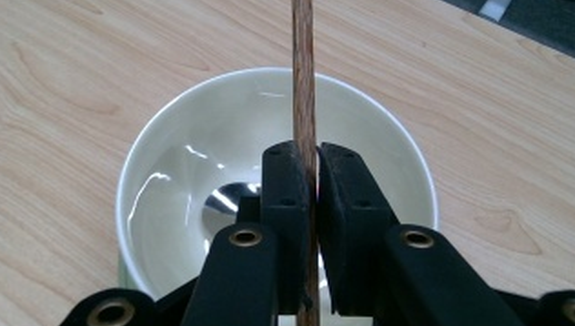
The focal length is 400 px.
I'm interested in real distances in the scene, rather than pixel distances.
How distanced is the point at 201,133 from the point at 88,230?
0.084 m

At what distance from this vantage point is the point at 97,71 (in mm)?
261

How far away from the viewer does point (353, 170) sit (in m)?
0.091

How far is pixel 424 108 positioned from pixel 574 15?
4.990 feet

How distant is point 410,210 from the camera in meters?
0.165

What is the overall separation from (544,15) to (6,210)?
1.658 meters

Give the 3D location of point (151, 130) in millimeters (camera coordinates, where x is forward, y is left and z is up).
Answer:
(160, 55, 13)

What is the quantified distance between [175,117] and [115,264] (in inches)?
3.40

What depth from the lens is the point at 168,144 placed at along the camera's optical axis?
0.172 meters

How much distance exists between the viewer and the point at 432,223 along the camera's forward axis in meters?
0.149

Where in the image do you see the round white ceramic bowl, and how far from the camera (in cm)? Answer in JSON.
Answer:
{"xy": [164, 164], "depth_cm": 17.2}

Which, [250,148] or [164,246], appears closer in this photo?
[164,246]

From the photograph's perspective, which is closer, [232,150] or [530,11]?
[232,150]

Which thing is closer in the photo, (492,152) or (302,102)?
(302,102)

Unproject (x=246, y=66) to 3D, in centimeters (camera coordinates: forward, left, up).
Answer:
(27.5, 2.9, 6.7)

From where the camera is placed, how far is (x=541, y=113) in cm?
27.7

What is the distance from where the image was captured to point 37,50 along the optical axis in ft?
0.875

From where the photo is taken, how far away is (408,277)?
6.2 cm
